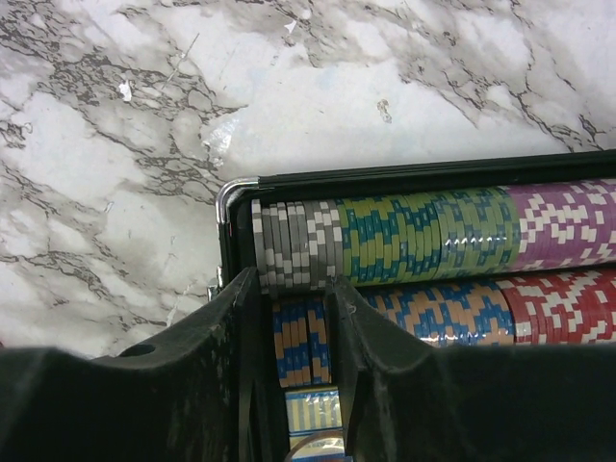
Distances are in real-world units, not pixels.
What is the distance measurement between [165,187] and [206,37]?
2.98 inches

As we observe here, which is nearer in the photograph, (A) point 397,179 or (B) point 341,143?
(A) point 397,179

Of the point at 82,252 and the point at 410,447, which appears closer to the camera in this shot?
the point at 410,447

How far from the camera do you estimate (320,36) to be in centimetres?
18.4

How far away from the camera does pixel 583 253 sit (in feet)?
0.525

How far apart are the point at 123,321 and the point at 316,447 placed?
117mm

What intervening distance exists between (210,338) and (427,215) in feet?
0.342

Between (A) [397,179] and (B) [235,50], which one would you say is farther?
(B) [235,50]

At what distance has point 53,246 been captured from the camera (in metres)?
0.190

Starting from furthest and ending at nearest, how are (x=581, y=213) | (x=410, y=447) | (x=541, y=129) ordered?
1. (x=541, y=129)
2. (x=581, y=213)
3. (x=410, y=447)

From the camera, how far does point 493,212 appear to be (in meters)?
0.155

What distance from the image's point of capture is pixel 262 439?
0.550 ft

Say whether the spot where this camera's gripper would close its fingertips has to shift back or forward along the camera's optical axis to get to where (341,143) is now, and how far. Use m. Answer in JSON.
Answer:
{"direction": "forward", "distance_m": 0.043}

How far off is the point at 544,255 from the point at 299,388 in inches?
4.85

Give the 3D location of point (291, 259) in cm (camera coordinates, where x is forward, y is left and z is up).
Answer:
(15.1, 0.8, -1.0)

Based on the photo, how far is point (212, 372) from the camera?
0.263 ft

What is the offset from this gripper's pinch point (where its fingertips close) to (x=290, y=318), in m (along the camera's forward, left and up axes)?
(0.011, 0.003, -0.016)

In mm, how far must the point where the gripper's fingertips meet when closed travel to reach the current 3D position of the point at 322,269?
12

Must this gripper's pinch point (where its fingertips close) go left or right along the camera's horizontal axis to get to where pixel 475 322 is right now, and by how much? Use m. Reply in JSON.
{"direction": "right", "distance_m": 0.076}

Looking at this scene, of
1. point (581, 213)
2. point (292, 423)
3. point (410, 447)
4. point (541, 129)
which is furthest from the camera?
point (541, 129)

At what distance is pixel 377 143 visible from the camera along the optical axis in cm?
19.3

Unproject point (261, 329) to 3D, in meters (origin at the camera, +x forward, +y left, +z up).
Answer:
(0.152, 0.020, -0.039)

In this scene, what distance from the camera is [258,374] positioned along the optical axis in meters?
0.157

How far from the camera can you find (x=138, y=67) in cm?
18.1

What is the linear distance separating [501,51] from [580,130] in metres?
0.061

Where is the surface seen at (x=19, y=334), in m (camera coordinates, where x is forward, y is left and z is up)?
(0.194, 0.152, -0.053)

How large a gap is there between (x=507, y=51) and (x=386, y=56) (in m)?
0.063
